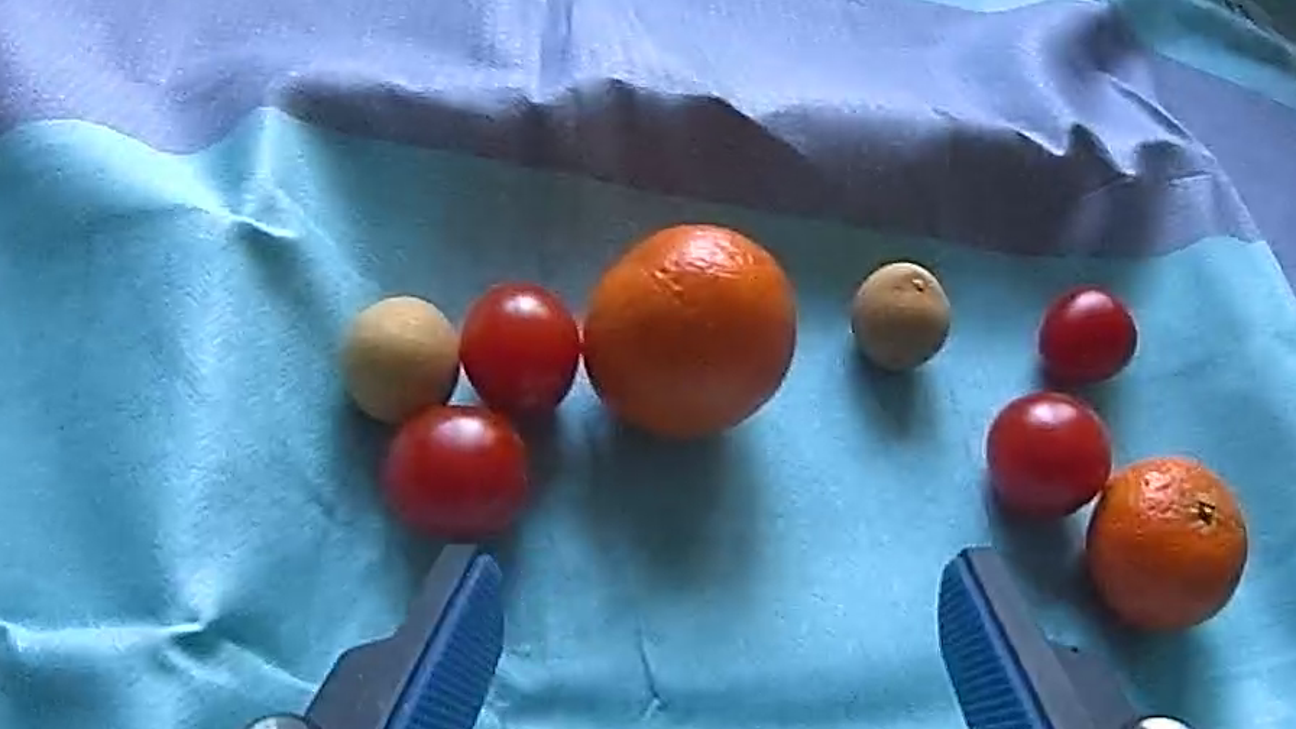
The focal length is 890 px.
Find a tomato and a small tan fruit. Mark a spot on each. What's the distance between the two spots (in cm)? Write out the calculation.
Tomato: pixel (1046, 443), depth ≈ 20.1 cm
Small tan fruit: pixel (901, 313), depth ≈ 21.7 cm
Offset in the image plane ≈ 4.5 cm
Depth offset = 21.7 - 20.1 = 1.6 cm
Distance = √(offset in the image plane² + depth offset²) = √(4.5² + 1.6²) = 4.8 cm
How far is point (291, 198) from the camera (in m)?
0.178
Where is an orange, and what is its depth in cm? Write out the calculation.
Location: (693, 318)
Edge pixels: (689, 226), (689, 437)
Apparent size = 437 - 226 = 211 px
Physical size ≈ 4.3 cm
Distance = focal length × physical size / apparent size = 890 × 4.3 / 211 = 18.1 cm
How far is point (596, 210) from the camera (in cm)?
21.6
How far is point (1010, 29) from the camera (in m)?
0.324
